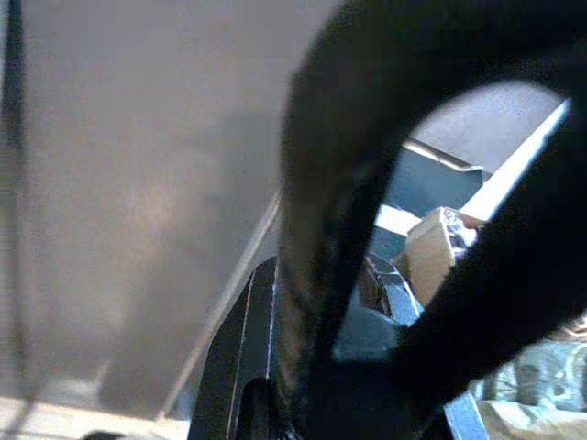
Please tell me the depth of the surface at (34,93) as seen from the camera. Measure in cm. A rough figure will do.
I'd estimate 35 cm.
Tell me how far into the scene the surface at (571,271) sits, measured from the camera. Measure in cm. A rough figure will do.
The surface at (571,271) sits about 7 cm away.
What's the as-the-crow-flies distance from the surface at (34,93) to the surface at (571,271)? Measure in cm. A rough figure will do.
I'd say 43 cm.
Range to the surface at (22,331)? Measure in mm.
Estimated at 591 mm.
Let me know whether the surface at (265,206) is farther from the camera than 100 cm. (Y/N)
N
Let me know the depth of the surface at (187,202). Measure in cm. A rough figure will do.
Close to 43 cm.
